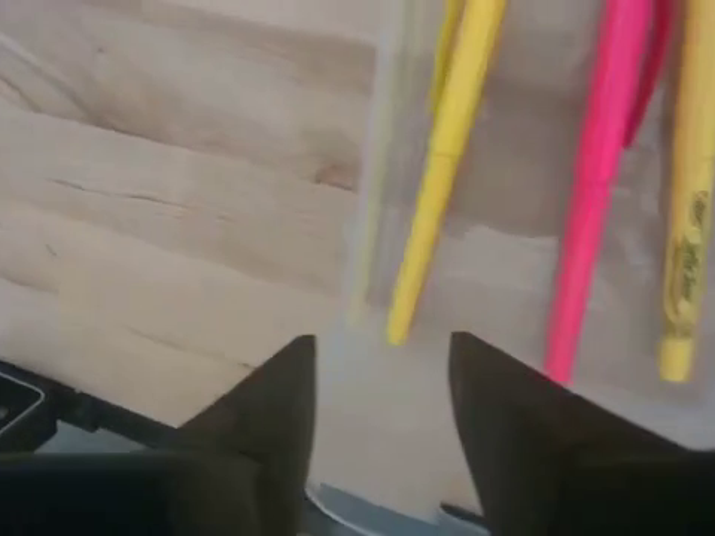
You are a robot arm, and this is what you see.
Q1. If a plan requires the pink marker located at (617, 88) to be right of the gripper in the camera view, is that requirement met?
A1. yes

Q2. Suppose the image is mirrored so that its left and right trade places. Is the yellow marker located at (481, 23) then on the right or left side?
A2. left

Q3. If arms enter from the left and right edges of the photo and the nearer arm always does the grasp, should the right arm take the pink marker located at (617, 88)?
A3. yes

